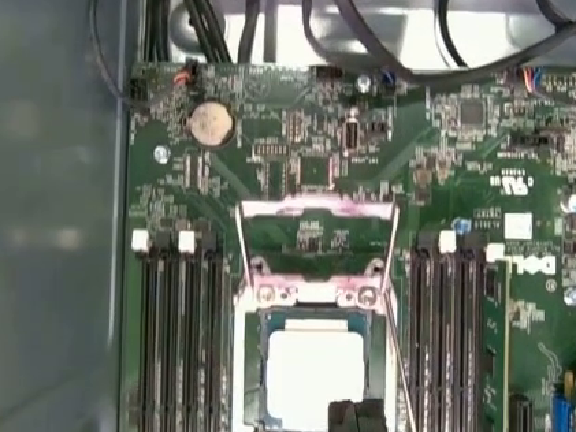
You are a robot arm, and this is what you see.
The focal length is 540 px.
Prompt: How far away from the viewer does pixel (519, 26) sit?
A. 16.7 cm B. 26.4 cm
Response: B. 26.4 cm

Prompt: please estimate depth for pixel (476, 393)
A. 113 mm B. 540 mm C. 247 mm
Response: C. 247 mm

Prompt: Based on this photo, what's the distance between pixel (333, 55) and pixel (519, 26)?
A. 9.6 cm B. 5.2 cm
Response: A. 9.6 cm

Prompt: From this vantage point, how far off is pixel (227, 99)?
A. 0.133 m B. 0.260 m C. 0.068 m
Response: B. 0.260 m

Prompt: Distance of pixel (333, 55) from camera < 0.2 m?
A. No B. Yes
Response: A. No

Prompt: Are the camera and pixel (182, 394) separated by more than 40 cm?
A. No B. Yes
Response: A. No

